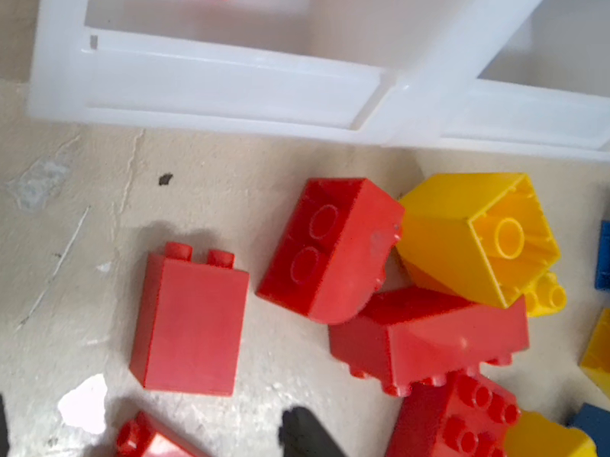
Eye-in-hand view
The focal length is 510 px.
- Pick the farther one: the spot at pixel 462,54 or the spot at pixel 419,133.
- Of the pair the spot at pixel 462,54 and the spot at pixel 419,133, the one farther out is the spot at pixel 419,133.
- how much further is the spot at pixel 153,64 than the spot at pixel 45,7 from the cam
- With the spot at pixel 45,7 set to zero depth, the spot at pixel 153,64 sits at 1.1 inches.
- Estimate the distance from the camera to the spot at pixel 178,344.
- Along the camera's viewing axis, the spot at pixel 178,344 is 6.5 inches out.
